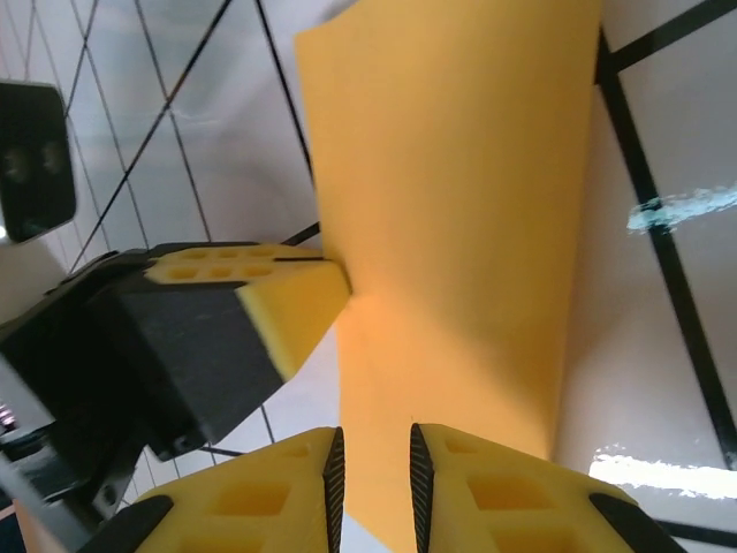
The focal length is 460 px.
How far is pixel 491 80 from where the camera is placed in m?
0.11

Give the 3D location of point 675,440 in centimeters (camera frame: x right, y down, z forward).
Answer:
(6.7, 3.5, 9.8)

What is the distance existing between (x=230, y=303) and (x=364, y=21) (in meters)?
0.09

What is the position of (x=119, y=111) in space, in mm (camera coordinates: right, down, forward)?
(-165, -113, 299)

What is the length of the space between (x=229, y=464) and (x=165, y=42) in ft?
0.77

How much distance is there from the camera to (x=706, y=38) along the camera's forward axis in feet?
0.26

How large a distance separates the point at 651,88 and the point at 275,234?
14.4cm

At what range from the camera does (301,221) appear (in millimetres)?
179

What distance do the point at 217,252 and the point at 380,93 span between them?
8.3 cm

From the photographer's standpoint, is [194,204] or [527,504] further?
[194,204]

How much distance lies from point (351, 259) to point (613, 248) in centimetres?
8.7

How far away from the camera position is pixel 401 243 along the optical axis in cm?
14.3

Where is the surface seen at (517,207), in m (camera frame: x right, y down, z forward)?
(0.037, -0.018, 0.112)

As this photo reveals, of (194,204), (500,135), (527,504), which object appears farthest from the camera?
(194,204)

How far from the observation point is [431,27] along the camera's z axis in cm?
11.8

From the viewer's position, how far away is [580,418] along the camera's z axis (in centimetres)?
11.2

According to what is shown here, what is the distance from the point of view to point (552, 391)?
116 mm

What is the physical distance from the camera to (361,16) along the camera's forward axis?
0.442 feet

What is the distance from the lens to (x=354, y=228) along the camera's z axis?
0.516 ft

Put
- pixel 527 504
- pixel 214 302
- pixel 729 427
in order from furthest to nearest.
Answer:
1. pixel 214 302
2. pixel 729 427
3. pixel 527 504

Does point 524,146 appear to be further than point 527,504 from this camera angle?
Yes

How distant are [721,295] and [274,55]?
0.516 feet

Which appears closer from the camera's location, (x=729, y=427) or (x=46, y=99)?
(x=729, y=427)
